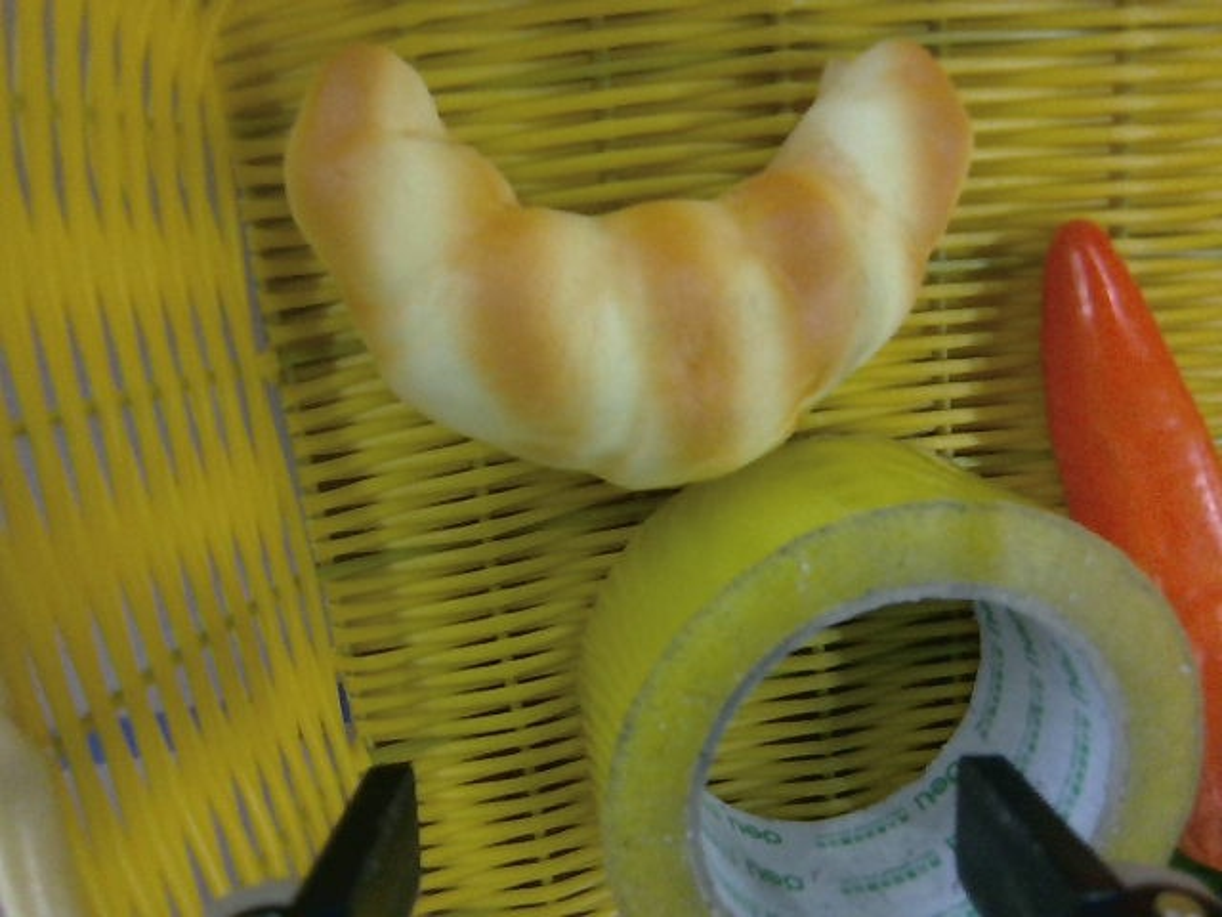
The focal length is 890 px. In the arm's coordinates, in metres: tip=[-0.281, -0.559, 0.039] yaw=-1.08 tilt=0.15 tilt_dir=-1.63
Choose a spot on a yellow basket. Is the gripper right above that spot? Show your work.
Yellow basket: pixel (239, 535)
Spot straight below the gripper: (681, 780)
Gap right in the image ≈ -0.079 m
Gap up in the image ≈ 0.045 m
Image right, in the arm's axes = (cos(yaw), sin(yaw)) = (cos(-1.08), sin(-1.08)) = (0.471, -0.882)
Image up, in the arm's axes = (-sin(yaw), cos(yaw)) = (0.882, 0.471)
Move = gap right × image right + gap up × image up = -0.079 × (0.471, -0.882) + 0.045 × (0.882, 0.471) = (0.002, 0.091) m
Goal = tip + move = (-0.281, -0.559) + (0.002, 0.091) = (-0.279, -0.468) m
Distance to move = √(0.002² + 0.091²) = 0.091 m
Lined up (within 0.02 m)? 0.091 ≥ 0.02, so no
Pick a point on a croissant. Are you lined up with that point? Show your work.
Croissant: pixel (642, 344)
Spot straight below the gripper: (681, 780)
Gap right in the image ≈ -0.007 m
Gap up in the image ≈ 0.078 m
Image right, in the arm's axes = (cos(yaw), sin(yaw)) = (cos(-1.08), sin(-1.08)) = (0.471, -0.882)
Image up, in the arm's axes = (-sin(yaw), cos(yaw)) = (0.882, 0.471)
Move = gap right × image right + gap up × image up = -0.007 × (0.471, -0.882) + 0.078 × (0.882, 0.471) = (0.065, 0.043) m
Goal = tip + move = (-0.281, -0.559) + (0.065, 0.043) = (-0.216, -0.516) m
Distance to move = √(0.065² + 0.043²) = 0.078 m
Lined up (within 0.02 m)? 0.078 ≥ 0.02, so no
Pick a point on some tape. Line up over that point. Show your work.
Tape: pixel (837, 530)
Spot straight below the gripper: (681, 780)
Gap right in the image ≈ 0.024 m
Gap up in the image ≈ 0.049 m
Image right, in the arm's axes = (cos(yaw), sin(yaw)) = (cos(-1.08), sin(-1.08)) = (0.471, -0.882)
Image up, in the arm's axes = (-sin(yaw), cos(yaw)) = (0.882, 0.471)
Move = gap right × image right + gap up × image up = 0.024 × (0.471, -0.882) + 0.049 × (0.882, 0.471) = (0.055, 0.002) m
Goal = tip + move = (-0.281, -0.559) + (0.055, 0.002) = (-0.226, -0.557) m
Distance to move = √(0.055² + 0.002²) = 0.055 m
Lined up to begin with (within 0.02 m)? 0.055 ≥ 0.02, so no
